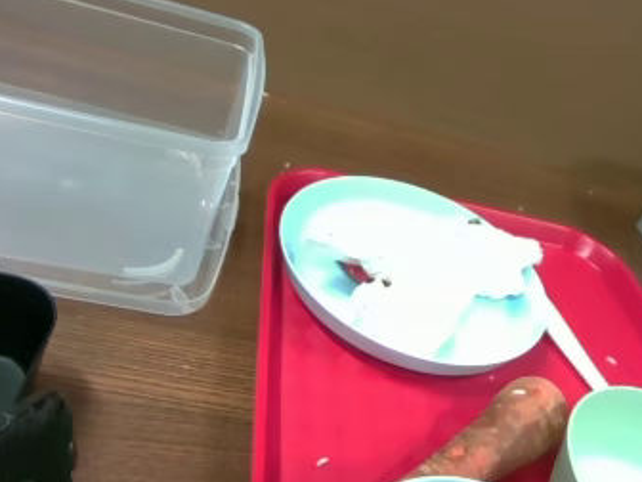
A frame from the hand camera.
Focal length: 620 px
Need depth of point (514, 159) from the camera.
[1] 23.1 cm
[2] 64.6 cm
[3] 45.9 cm
[4] 32.6 cm
2
Would you say point (123, 467) sits under 34 cm away from the camera?
[1] Yes
[2] No
1
Looking at this photo, what's the depth of point (505, 318)?
[1] 39.5 cm
[2] 19.5 cm
1
what depth is point (144, 276) at
[1] 63.3 cm
[2] 34.9 cm
2
